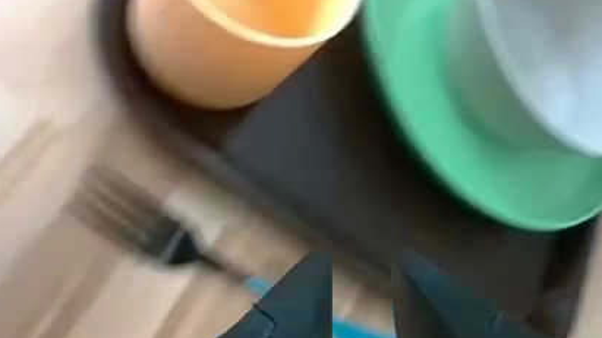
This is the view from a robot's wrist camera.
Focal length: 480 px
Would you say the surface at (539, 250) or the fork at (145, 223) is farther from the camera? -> the surface at (539, 250)
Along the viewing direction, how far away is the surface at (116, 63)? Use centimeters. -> roughly 22.5 centimeters
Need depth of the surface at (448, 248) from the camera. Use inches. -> roughly 12.0 inches
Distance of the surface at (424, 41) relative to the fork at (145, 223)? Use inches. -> roughly 8.6 inches
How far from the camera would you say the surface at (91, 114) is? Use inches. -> roughly 9.3 inches
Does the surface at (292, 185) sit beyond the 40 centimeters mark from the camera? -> nope
